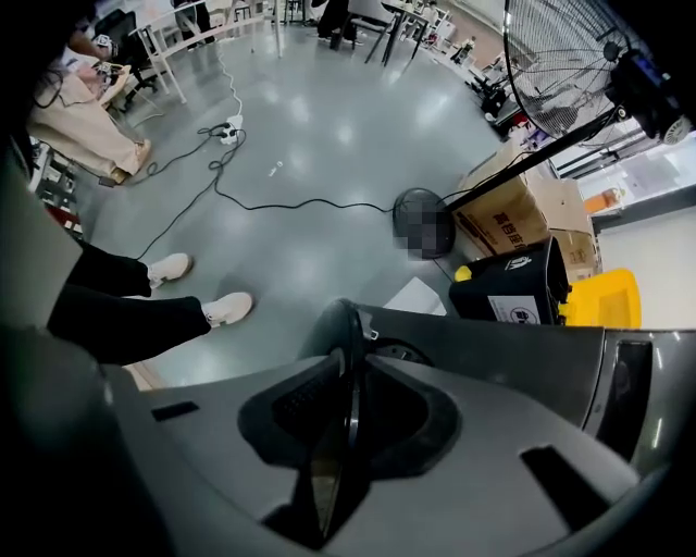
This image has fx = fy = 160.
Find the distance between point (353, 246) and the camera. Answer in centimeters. 74.8 cm.
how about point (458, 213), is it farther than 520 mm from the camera Yep.
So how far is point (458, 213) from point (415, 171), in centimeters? 37.0 cm.
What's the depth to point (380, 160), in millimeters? 829 mm.
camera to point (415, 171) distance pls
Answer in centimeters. 88.5 cm.
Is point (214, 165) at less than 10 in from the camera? Nope.
